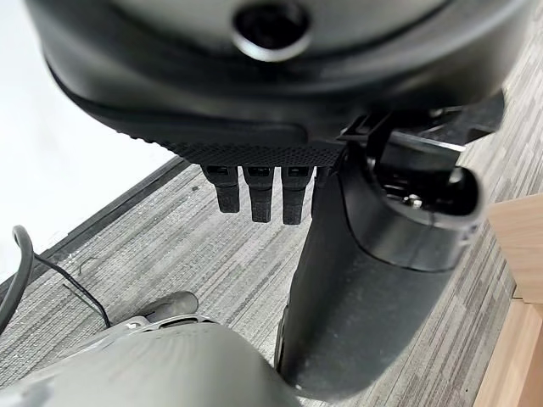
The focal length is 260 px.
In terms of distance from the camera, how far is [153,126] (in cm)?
6.1

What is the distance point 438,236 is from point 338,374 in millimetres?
52

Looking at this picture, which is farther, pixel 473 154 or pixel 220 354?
pixel 473 154

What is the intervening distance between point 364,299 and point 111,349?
0.286 feet

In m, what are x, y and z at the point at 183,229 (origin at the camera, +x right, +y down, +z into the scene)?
(-0.227, 0.036, 0.587)

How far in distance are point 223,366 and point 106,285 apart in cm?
54.9

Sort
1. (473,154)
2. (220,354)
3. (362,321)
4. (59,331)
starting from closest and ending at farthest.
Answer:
(362,321), (220,354), (59,331), (473,154)

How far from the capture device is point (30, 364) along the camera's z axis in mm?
473

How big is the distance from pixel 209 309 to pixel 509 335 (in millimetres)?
1100

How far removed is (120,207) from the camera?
0.53 meters

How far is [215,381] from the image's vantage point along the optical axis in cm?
7.5

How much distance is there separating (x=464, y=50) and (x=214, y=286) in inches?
24.09

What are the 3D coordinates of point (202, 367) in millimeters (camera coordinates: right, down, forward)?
(-25, 47, 79)

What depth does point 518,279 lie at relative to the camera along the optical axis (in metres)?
1.02

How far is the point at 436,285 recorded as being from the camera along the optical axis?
2.35 inches

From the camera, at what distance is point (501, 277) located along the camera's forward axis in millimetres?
1084

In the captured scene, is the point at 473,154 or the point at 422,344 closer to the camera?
the point at 422,344

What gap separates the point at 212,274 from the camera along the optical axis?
0.60 meters

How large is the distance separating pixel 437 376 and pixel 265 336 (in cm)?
64.5

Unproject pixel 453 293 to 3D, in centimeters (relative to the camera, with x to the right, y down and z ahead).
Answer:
(63.1, 29.9, 96.7)

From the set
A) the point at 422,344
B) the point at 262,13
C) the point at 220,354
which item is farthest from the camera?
the point at 422,344

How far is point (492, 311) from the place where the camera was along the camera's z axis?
3.447 ft

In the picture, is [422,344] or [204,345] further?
[422,344]
